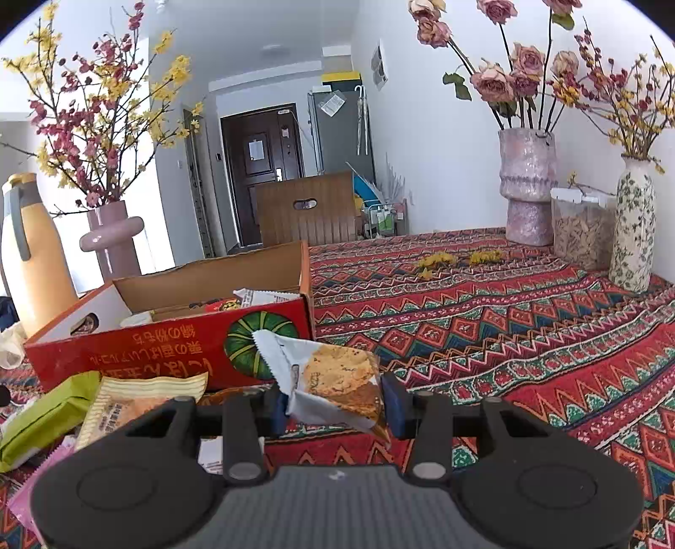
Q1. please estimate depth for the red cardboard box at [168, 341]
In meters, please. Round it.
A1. About 0.22 m

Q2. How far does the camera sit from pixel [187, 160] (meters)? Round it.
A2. About 2.96 m

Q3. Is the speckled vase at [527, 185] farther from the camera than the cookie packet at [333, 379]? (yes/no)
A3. Yes

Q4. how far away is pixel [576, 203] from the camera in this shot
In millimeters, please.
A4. About 361 mm

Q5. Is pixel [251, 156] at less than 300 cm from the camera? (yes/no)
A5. No

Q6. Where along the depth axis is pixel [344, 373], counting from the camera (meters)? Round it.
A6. About 0.12 m

